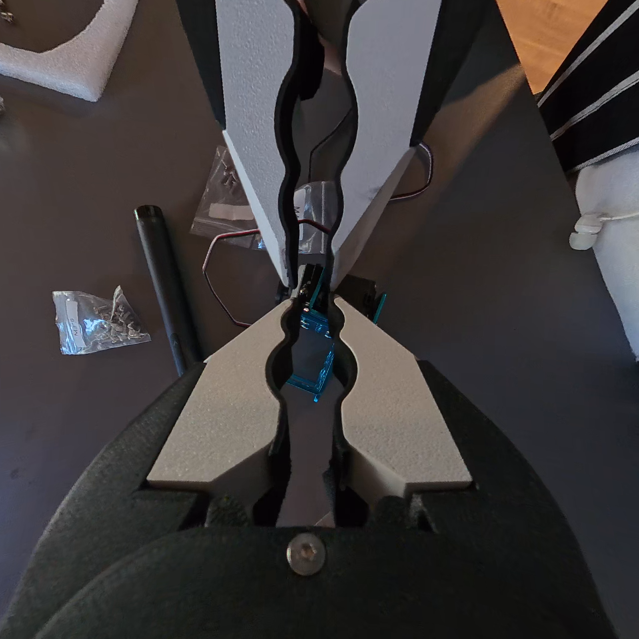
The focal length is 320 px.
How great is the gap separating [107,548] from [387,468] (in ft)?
0.170

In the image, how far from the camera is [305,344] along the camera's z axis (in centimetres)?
20.3

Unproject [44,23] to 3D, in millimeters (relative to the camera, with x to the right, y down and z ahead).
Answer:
(-192, -205, 231)

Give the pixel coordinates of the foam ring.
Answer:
(70,61)

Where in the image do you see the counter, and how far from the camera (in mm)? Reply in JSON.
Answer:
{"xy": [473, 319], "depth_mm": 199}

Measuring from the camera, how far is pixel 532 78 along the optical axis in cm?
126.6

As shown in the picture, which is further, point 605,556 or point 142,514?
point 605,556

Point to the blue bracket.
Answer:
(313, 364)

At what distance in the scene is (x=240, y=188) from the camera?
0.213 metres

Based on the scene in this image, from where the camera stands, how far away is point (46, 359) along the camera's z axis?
0.210 m

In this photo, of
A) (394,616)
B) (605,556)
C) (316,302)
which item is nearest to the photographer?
(394,616)

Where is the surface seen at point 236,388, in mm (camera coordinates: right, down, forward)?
(-22, 19, 85)

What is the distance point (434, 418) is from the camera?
0.251ft

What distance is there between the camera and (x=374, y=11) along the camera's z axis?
0.311 ft

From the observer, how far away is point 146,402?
204 millimetres

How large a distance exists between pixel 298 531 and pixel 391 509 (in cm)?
1.8

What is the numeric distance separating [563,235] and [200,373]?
22.4 cm

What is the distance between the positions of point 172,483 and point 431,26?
0.439ft

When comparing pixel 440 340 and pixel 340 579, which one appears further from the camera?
pixel 440 340

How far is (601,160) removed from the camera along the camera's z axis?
0.632 ft
